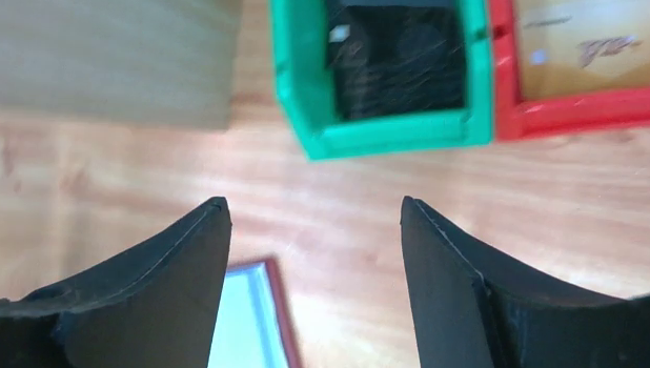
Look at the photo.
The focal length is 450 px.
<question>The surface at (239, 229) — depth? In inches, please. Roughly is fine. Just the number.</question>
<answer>14</answer>
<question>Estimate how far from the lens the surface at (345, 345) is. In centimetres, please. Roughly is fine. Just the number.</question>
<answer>34</answer>
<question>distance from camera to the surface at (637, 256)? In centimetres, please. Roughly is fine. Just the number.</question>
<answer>29</answer>
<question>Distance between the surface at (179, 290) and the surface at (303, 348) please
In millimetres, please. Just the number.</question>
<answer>277</answer>
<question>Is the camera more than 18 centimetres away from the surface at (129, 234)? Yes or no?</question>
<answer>Yes</answer>
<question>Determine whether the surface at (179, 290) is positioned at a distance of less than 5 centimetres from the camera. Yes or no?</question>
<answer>No</answer>
